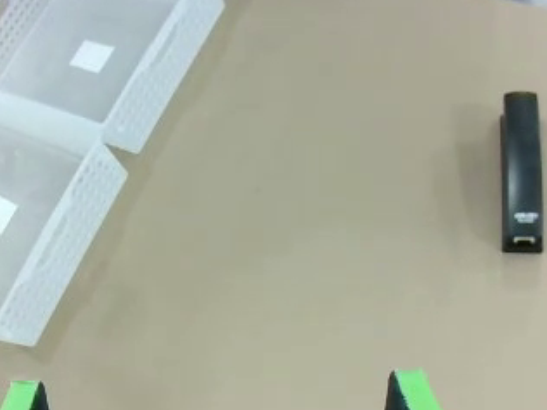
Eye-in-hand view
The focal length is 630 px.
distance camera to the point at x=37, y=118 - 60.2 centimetres
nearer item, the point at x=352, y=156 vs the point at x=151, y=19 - the point at x=352, y=156
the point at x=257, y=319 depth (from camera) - 50.2 centimetres
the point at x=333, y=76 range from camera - 57.3 centimetres
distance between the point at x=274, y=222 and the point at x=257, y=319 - 8.4 centimetres
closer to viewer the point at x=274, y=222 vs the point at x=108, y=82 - the point at x=274, y=222
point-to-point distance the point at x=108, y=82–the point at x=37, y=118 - 9.4 centimetres
